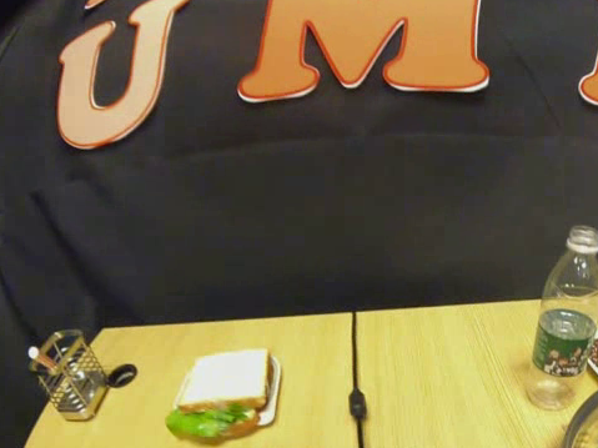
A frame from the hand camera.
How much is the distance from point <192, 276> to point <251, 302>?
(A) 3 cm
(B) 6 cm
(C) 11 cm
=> (C) 11 cm
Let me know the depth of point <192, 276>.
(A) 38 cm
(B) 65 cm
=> (B) 65 cm
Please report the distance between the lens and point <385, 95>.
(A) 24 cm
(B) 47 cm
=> (B) 47 cm
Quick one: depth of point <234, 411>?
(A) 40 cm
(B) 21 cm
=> (A) 40 cm
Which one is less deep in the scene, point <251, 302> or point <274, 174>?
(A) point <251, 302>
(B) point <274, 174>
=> (B) point <274, 174>
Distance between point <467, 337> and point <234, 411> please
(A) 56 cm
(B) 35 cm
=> (B) 35 cm
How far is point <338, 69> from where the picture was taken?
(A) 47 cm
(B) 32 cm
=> (A) 47 cm
